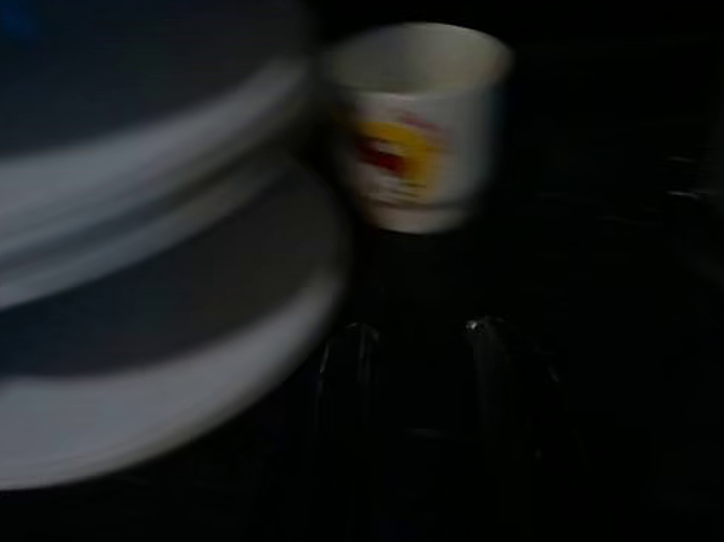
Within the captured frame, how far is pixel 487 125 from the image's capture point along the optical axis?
0.948 ft

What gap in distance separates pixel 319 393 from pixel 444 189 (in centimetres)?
22.9

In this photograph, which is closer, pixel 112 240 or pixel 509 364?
pixel 509 364

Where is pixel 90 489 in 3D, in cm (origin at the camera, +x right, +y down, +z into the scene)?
(-10.0, 8.1, 22.5)

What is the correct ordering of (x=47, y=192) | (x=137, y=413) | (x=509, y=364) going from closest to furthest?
1. (x=509, y=364)
2. (x=47, y=192)
3. (x=137, y=413)

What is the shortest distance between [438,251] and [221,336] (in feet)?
0.37

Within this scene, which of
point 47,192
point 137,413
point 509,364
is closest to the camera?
point 509,364

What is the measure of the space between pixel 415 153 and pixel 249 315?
0.11m

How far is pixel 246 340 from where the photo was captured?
0.25m

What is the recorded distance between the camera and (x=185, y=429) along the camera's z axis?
0.756 ft

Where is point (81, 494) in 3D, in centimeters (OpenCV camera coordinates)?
(-10.3, 8.2, 22.4)

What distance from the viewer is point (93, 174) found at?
6.72 inches

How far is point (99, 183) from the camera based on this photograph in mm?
169

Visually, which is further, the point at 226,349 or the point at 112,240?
the point at 226,349

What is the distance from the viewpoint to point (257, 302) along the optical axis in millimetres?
262

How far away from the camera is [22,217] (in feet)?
0.53

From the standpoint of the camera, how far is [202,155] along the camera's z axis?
182 millimetres

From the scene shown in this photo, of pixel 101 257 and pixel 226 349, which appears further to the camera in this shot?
pixel 226 349

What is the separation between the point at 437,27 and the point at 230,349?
0.19 m

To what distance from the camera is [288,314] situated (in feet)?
0.85

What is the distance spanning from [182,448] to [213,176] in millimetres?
112

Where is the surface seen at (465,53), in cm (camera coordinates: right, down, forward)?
(5.3, -11.1, 30.3)

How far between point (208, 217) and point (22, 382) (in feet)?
0.38
